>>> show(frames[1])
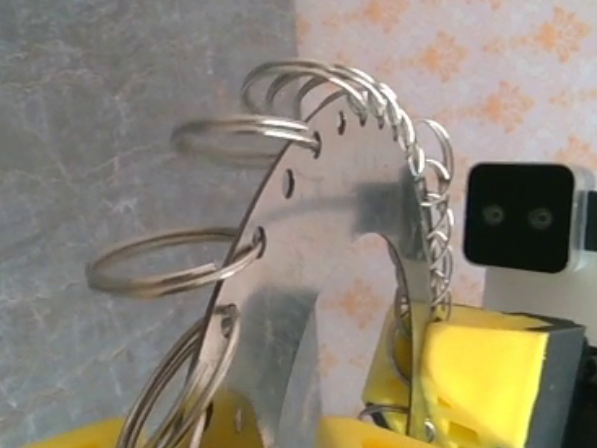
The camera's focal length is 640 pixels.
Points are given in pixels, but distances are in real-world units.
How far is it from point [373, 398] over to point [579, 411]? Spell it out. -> Eight centimetres
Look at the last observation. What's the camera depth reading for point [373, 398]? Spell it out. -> Twenty centimetres
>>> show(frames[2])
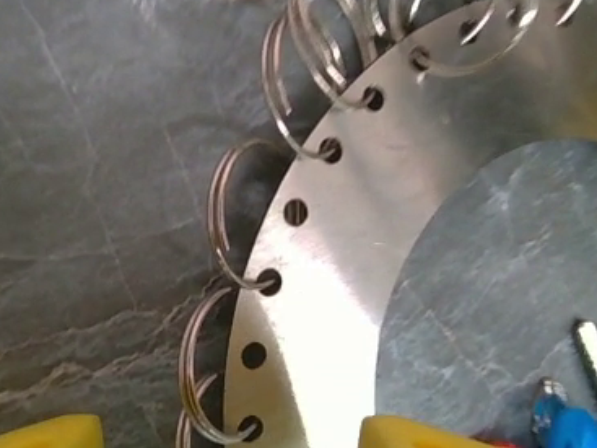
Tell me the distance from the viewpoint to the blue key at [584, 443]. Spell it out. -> Fourteen centimetres
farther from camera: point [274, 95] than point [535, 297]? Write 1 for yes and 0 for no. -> 0
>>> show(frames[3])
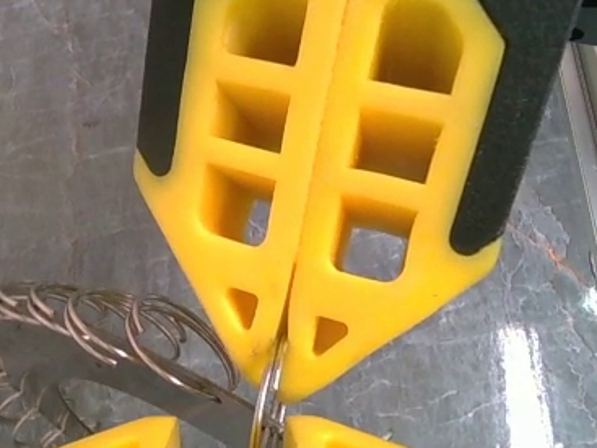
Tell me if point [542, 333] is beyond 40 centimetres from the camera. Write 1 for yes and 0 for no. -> 0
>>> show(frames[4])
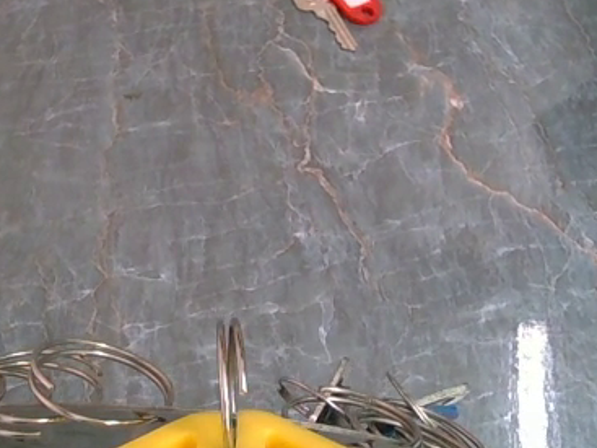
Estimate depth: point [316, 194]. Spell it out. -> Twenty-eight centimetres
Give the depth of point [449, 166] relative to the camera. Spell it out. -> Twenty-nine centimetres
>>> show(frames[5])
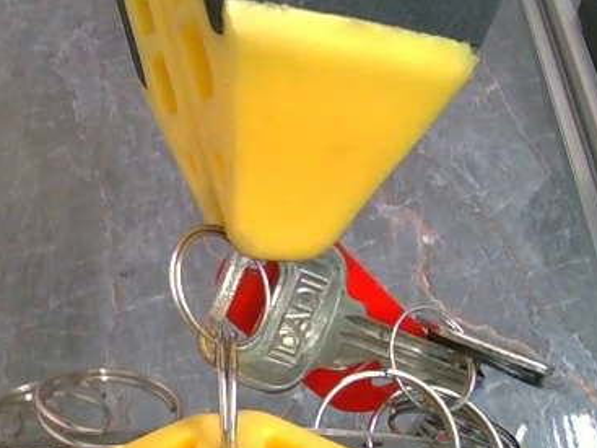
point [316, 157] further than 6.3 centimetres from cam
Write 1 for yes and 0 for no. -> 1
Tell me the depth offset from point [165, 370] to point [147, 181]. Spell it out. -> Seven centimetres
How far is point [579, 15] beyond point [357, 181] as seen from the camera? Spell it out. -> Thirty-three centimetres
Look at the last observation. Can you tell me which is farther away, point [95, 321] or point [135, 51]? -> Point [95, 321]
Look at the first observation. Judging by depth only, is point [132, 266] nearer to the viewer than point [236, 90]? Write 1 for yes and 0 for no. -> 1
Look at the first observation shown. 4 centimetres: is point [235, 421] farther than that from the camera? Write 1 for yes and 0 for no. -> 1
